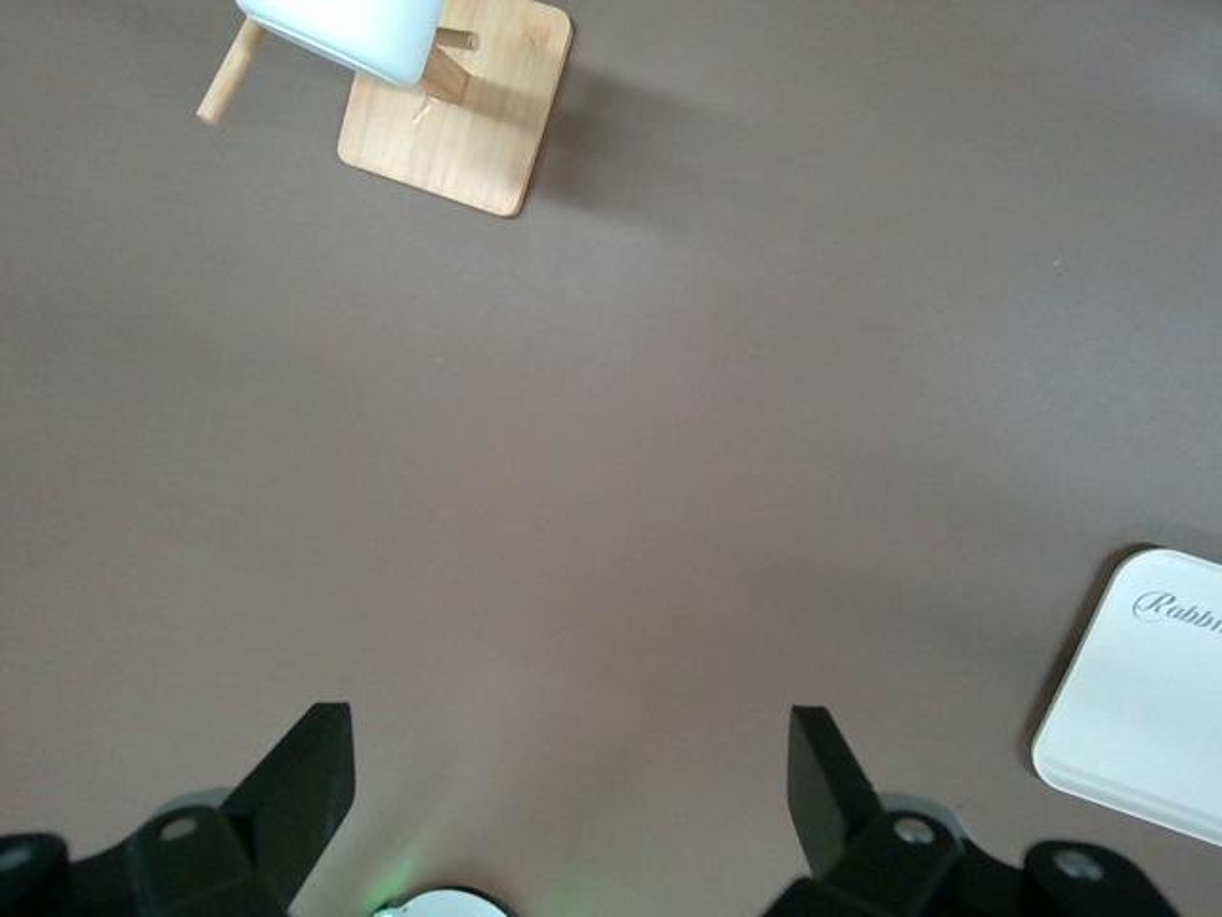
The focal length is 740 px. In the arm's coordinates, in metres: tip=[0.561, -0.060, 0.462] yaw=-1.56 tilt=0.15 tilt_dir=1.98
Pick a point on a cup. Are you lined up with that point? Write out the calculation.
Cup: at (354, 29)
Going straight down, the gripper lands at: (682, 460)
Offset right in the picture ≈ -0.129 m
Offset up in the picture ≈ 0.231 m
Picture right, in the arm's axes = (cos(yaw), sin(yaw)) = (cos(-1.56), sin(-1.56)) = (0.011, -1.000)
Picture up, in the arm's axes = (-sin(yaw), cos(yaw)) = (1.000, 0.011)
Move = offset right × picture right + offset up × picture up = -0.129 × (0.011, -1.000) + 0.231 × (1.000, 0.011) = (0.230, 0.132) m
New position = tip + move = (0.561, -0.060) + (0.230, 0.132) = (0.791, 0.072) m
Distance to move = √(0.230² + 0.132²) = 0.265 m
Lined up (within 0.02 m)? 0.265 ≥ 0.02, so no
